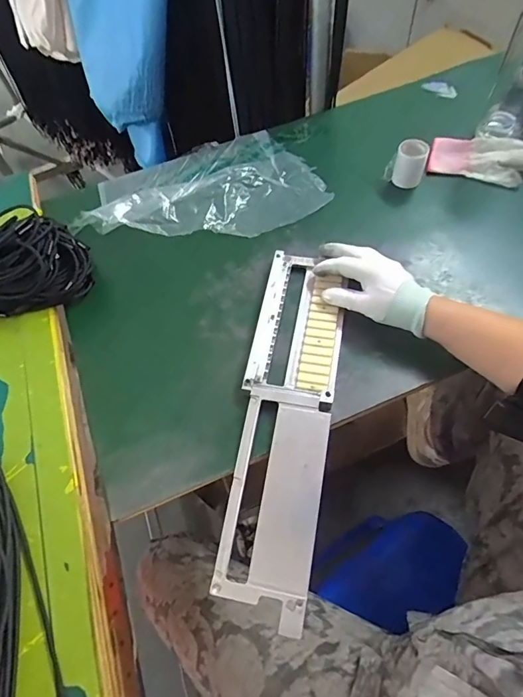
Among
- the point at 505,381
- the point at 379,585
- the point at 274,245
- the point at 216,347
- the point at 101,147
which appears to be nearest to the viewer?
the point at 505,381

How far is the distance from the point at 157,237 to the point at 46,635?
45.1 centimetres

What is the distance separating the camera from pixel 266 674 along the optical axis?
18.37 inches

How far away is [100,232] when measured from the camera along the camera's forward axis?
603 mm

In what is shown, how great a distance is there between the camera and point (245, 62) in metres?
0.73

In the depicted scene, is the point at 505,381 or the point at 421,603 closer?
the point at 505,381

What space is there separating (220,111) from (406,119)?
36.2 cm

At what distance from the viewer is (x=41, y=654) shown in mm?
357

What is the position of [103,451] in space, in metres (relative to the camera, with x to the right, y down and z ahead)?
(-0.167, 0.108, 0.449)

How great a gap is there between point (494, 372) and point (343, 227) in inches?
10.73

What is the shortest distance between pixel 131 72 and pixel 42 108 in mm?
768

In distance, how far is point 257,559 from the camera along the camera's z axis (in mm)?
399

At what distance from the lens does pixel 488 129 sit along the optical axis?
2.150ft

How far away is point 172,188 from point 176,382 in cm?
29.0

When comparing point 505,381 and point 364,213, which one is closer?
point 505,381

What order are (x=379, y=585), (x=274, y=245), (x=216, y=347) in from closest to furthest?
(x=216, y=347), (x=274, y=245), (x=379, y=585)

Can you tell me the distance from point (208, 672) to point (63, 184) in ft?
5.60

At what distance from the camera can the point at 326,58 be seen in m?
0.67

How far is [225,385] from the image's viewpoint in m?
0.48

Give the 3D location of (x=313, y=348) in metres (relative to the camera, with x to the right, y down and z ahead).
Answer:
(0.060, 0.000, 0.490)

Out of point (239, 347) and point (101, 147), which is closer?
point (239, 347)

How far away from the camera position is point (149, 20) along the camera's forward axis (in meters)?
0.72

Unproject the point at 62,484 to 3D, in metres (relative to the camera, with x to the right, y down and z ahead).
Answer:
(-0.199, 0.136, 0.426)
